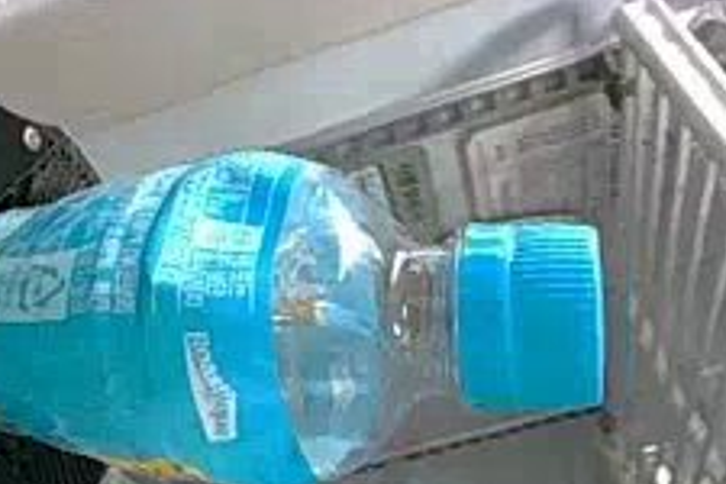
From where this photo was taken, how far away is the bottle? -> 108 millimeters.
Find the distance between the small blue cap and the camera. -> 112 millimeters.
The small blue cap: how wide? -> 22 millimeters.
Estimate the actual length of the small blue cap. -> 31 millimeters.
